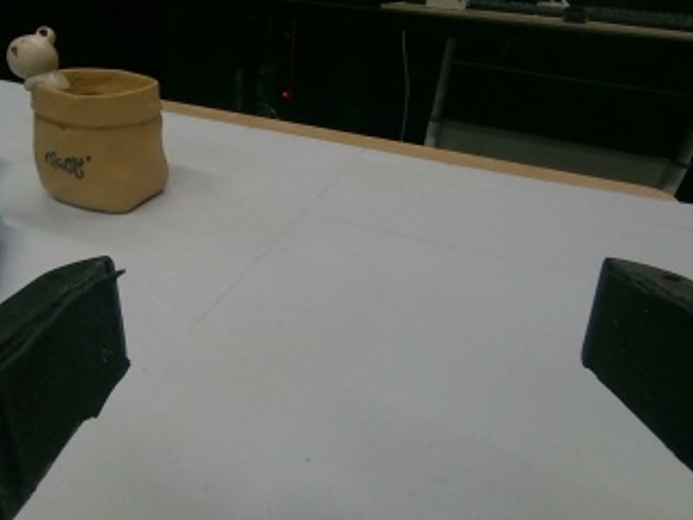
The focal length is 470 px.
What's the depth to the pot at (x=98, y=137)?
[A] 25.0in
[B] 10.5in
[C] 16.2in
B
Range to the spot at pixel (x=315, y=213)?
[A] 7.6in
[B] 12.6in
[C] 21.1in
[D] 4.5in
B
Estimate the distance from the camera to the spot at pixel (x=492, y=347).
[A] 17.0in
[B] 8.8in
B
